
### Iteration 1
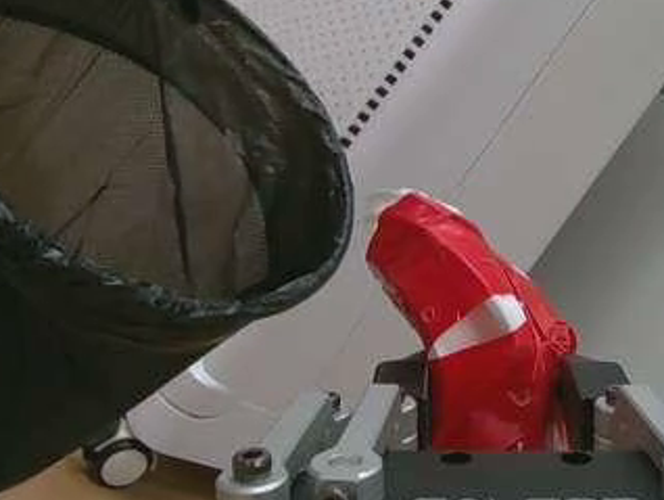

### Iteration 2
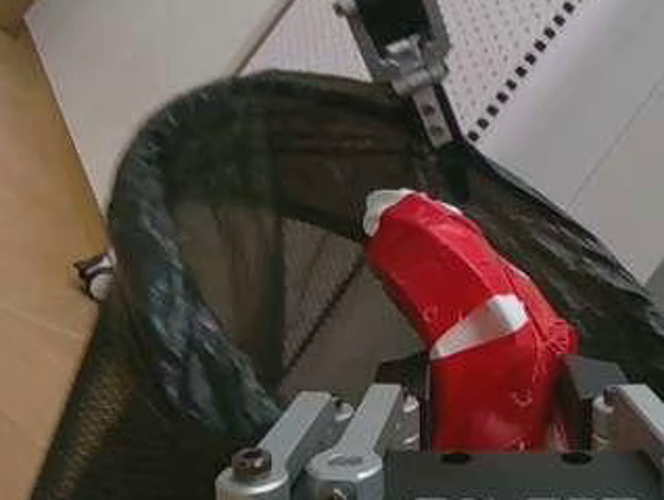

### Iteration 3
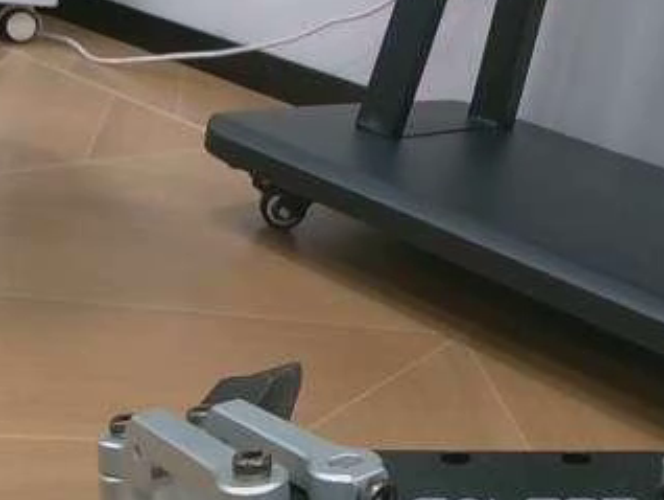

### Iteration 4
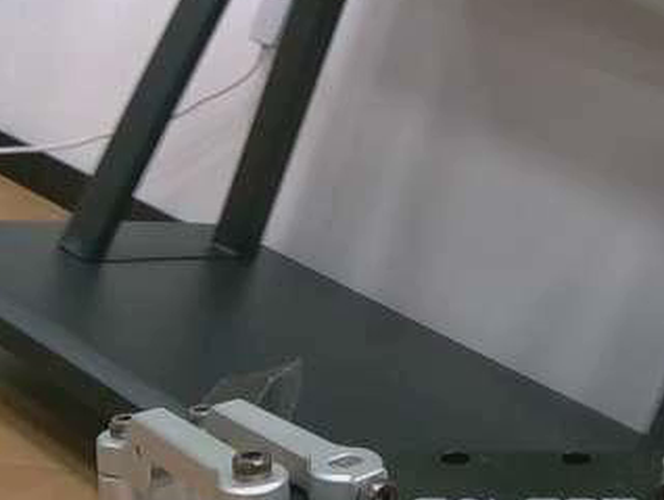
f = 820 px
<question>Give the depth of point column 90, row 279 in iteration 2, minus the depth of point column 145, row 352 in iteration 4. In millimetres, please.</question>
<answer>541 mm</answer>
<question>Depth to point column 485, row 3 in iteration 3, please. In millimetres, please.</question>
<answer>roughly 975 mm</answer>
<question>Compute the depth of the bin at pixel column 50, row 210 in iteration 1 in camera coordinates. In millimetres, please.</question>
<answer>roughly 503 mm</answer>
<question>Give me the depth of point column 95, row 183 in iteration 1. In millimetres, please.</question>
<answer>roughly 507 mm</answer>
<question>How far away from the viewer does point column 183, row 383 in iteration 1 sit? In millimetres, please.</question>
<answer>roughly 759 mm</answer>
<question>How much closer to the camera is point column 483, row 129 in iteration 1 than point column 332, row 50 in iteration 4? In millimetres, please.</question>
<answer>246 mm</answer>
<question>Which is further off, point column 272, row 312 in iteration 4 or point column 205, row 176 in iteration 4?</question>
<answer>point column 205, row 176 in iteration 4</answer>
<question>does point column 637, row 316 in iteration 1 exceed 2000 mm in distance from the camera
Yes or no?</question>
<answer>no</answer>
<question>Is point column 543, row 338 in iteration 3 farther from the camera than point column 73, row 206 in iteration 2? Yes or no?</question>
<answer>no</answer>
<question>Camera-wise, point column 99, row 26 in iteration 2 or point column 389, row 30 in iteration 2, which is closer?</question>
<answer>point column 389, row 30 in iteration 2</answer>
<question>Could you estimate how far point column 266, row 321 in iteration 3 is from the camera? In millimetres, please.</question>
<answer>roughly 548 mm</answer>
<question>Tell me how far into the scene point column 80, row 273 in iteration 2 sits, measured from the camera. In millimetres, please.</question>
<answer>roughly 1159 mm</answer>
